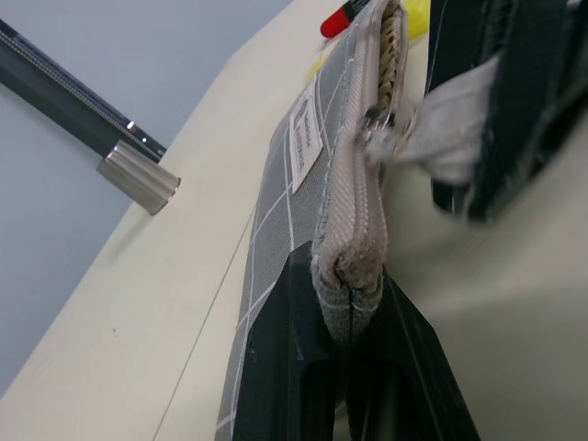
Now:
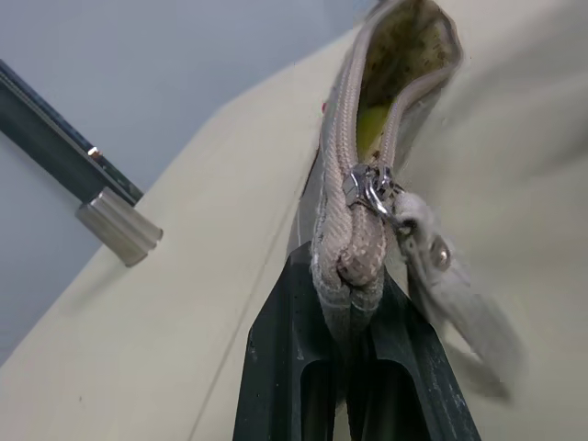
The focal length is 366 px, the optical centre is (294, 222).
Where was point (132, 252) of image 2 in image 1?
[153, 200]
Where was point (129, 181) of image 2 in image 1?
[153, 140]
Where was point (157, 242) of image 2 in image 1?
[175, 189]
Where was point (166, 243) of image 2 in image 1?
[184, 189]
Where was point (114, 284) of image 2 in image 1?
[141, 232]
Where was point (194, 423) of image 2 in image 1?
[203, 338]
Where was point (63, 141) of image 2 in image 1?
[85, 105]
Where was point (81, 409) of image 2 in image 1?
[115, 338]
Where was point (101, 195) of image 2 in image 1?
[116, 148]
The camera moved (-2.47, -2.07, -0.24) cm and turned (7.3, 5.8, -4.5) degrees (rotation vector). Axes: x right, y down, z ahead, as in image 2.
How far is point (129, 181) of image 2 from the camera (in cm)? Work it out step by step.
Same point in image 1: (153, 140)
Lens distortion: small
With the camera's turn undone = (153, 140) rotated by (-7.3, -5.8, 4.5) degrees = (118, 173)
Parallax in x = 118 - 129 = -11 px
Pixels from centre = 118 - 294 = -176 px
Depth = (focal length × move right - pixels from centre × move ahead) / parallax = (366 × (-2.47) - (-176) × (-0.24)) / (-11) = (-904.02 - 42.24) / (-11) = -946.26 / (-11) = 86.0 cm
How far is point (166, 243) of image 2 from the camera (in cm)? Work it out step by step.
Same point in image 1: (184, 189)
Lens distortion: small
With the camera's turn undone = (184, 189) rotated by (-7.3, -5.8, 4.5) degrees = (144, 225)
Parallax in x = 144 - 166 = -22 px
Pixels from centre = 144 - 294 = -150 px
Depth = (focal length × move right - pixels from centre × move ahead) / parallax = (366 × (-2.47) - (-150) × (-0.24)) / (-22) = (-904.02 - 36) / (-22) = -940.02 / (-22) = 42.7 cm
